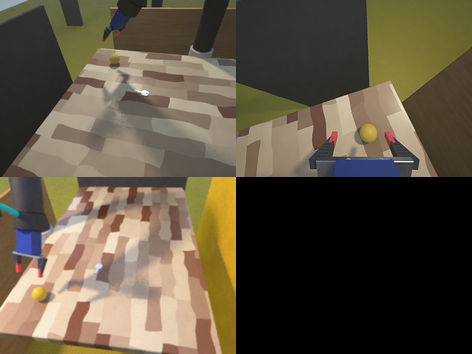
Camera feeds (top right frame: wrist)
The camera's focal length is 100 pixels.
Question: Looking at this photo, what's the depth of the ball near (368,132), in millimeters? Digits only.
Answer: 225

Question: What is the depth value of pixel (464,130), in millimeters? Digits only.
Answer: 390

Question: Taking 440 mm as the threshold, is pixel (426,160) beyond it from the camera? True or false?
Answer: False.

Question: Who's farther from the camera here, pixel (376,76) or pixel (315,90)?
Answer: pixel (376,76)

Question: Estimate depth: pixel (391,49). I need it in millimeters. Digits only.
Answer: 1166

